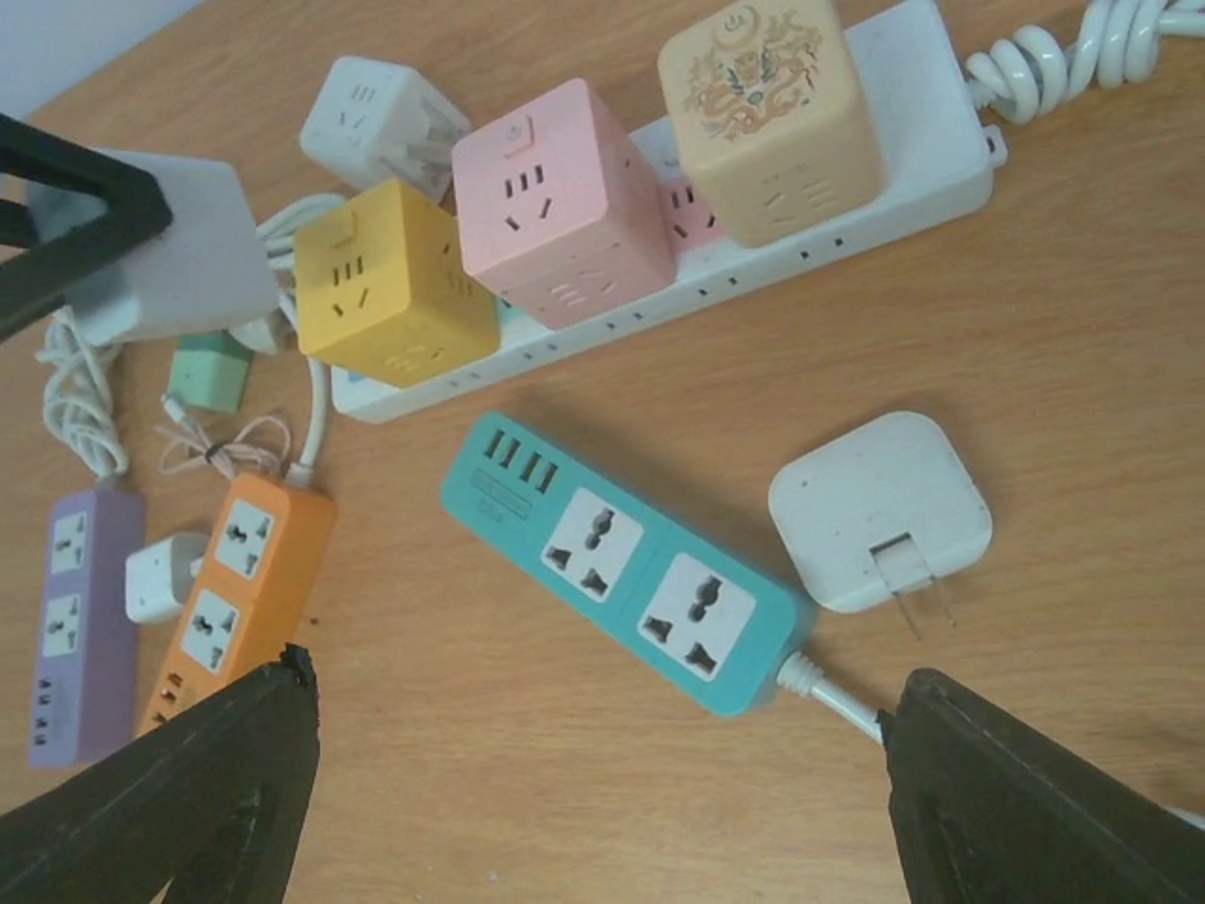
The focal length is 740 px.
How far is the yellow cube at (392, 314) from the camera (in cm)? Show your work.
Physical span ≈ 7.9 cm
Opposite edges: (340, 208), (425, 380)
Apparent span = √((425 − 340)² + (380 − 208)²) = 192 px
Depth = focal length × physical span / apparent span = 740 × 7.9 / 192 = 30.4 cm
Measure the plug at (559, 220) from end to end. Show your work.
Physical span ≈ 8.0 cm
Opposite edges: (507, 115), (604, 310)
Apparent span = √((604 − 507)² + (310 − 115)²) = 218 px
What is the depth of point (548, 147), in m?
0.26
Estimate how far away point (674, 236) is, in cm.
29.3
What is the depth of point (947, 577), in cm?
25.2
